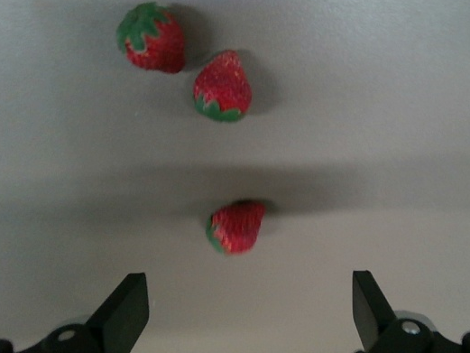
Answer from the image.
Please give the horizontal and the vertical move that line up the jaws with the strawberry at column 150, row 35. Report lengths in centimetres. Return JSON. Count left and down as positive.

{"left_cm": 4.6, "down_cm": -11.3}

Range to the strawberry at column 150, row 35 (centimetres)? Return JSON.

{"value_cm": 15.9}

